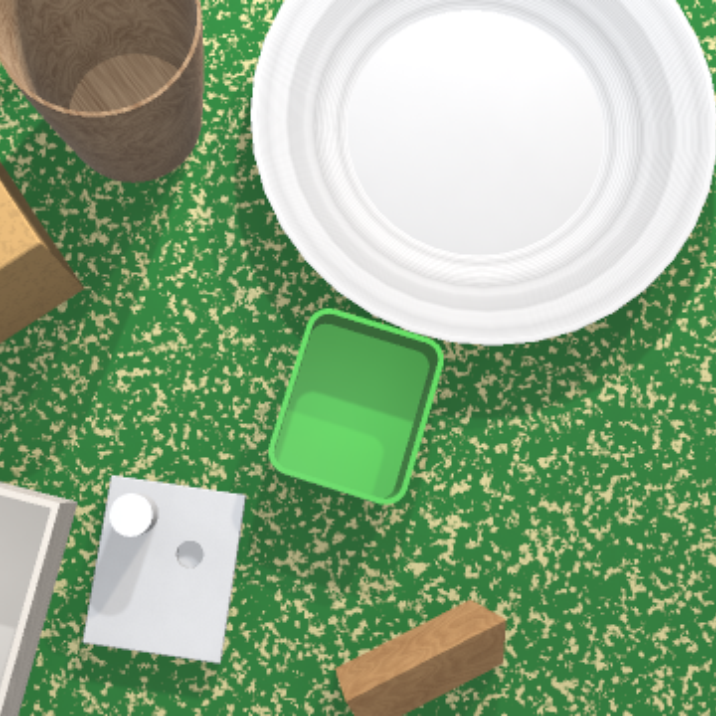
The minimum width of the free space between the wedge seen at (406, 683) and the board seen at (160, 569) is 0.055 m.
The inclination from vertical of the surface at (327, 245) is 63°.
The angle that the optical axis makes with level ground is 80°.
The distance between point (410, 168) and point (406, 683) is 0.250 m.
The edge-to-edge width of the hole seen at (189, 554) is 0.013 m.
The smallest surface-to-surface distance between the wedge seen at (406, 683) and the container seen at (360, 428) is 0.059 m.
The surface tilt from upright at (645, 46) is 63°.
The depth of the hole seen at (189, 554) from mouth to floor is 0.005 m.
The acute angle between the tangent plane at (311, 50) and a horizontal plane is 27°.
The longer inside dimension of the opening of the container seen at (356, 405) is 0.076 m.
